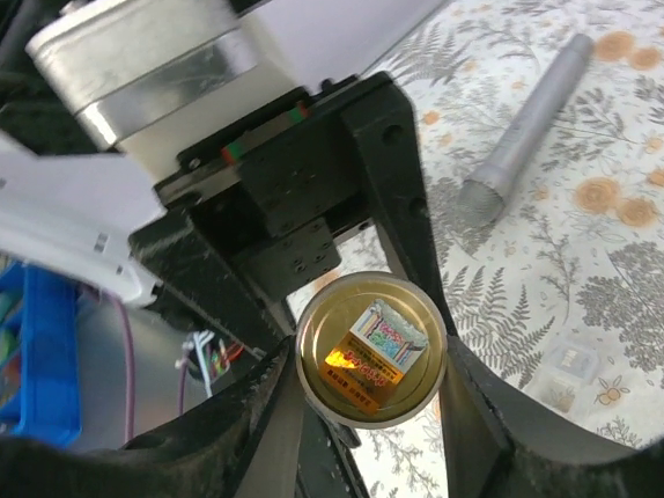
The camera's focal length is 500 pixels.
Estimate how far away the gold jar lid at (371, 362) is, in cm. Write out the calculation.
Actual size ≈ 4.0 cm
Endpoints: (371, 271), (371, 427)
Apparent size = 427 − 271 = 156 px
Depth = focal length × actual size ÷ apparent size = 500 × 4.0 ÷ 156 = 12.8 cm
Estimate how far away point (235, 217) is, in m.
0.19
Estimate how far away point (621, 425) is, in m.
0.39
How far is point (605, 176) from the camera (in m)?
0.47
